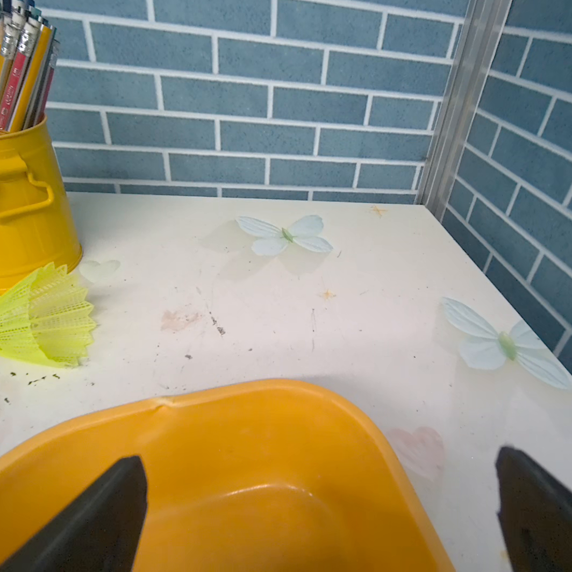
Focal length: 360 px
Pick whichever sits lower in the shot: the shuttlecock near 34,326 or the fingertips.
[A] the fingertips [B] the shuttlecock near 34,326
[A]
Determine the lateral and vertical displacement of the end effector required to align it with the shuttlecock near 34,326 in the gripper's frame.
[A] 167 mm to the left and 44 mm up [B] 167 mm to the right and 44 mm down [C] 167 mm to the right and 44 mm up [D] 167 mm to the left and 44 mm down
[D]
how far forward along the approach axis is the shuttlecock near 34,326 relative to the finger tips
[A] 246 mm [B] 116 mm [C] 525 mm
[B]
